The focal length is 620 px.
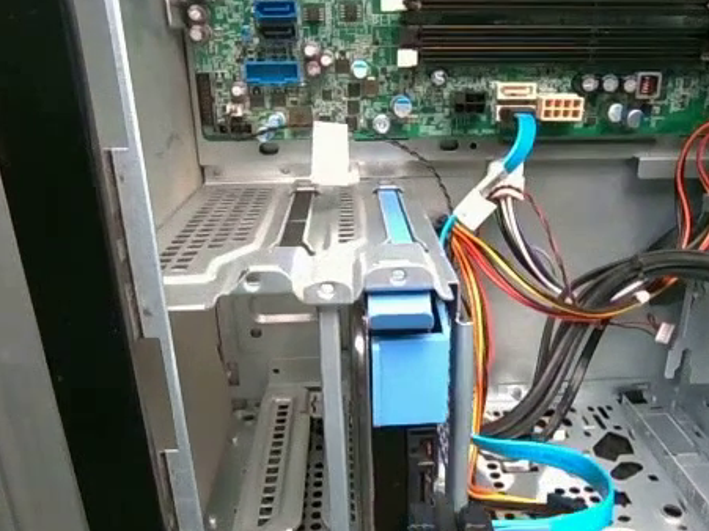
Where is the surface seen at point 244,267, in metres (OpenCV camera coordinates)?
(-0.030, 0.001, 0.177)

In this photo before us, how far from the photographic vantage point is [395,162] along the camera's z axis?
0.303 metres

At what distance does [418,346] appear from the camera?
16.6 cm

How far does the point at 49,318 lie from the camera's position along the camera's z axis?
143mm

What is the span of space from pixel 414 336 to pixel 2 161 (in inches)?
4.03

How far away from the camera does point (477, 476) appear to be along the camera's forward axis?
288 mm

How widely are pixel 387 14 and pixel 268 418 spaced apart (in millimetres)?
200

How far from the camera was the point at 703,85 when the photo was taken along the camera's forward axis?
28.3 cm

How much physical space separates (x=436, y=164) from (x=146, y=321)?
0.617 ft

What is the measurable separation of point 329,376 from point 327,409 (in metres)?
0.011

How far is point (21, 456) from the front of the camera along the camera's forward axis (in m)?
0.365

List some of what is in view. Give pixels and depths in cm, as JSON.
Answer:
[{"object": "disk", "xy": [412, 358], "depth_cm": 16.7}, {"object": "drive cage", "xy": [264, 280], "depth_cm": 15.7}]

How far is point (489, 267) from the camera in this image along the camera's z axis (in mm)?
259

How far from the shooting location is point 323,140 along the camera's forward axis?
238 mm

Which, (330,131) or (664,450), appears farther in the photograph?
(664,450)

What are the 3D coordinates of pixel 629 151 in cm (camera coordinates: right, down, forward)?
(13.7, -5.7, 30.3)

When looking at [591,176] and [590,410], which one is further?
[590,410]

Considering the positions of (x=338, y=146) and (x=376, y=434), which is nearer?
(x=376, y=434)
